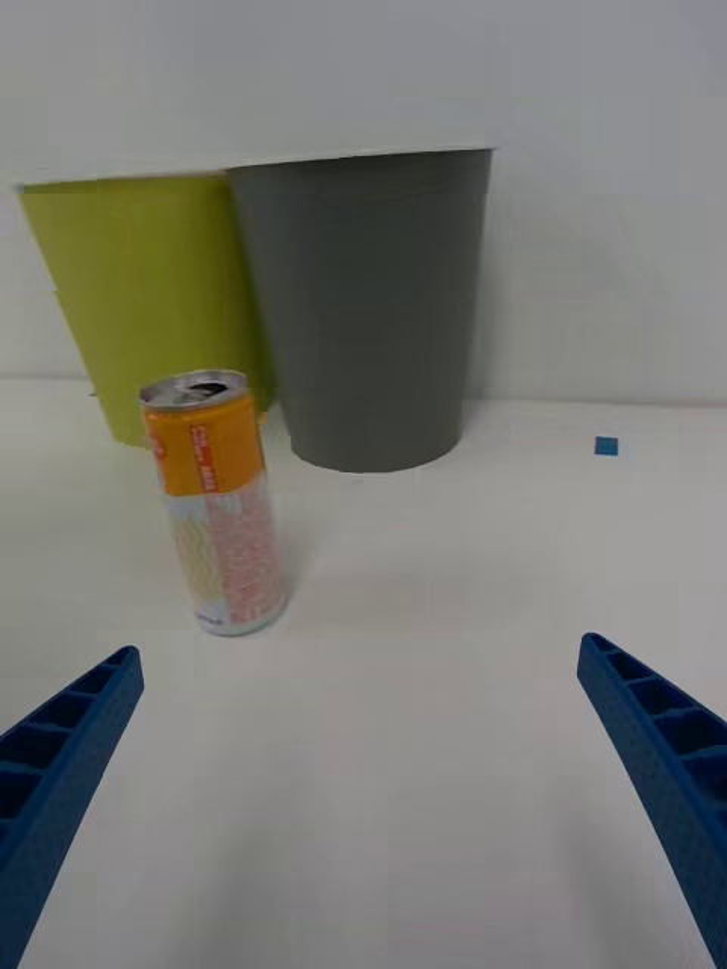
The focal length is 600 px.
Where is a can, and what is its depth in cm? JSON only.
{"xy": [221, 507], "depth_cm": 27.9}
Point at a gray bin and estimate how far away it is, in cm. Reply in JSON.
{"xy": [371, 305], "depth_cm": 41.0}
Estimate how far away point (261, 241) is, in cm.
41.3
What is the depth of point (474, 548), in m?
0.375
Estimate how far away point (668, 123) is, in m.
0.454
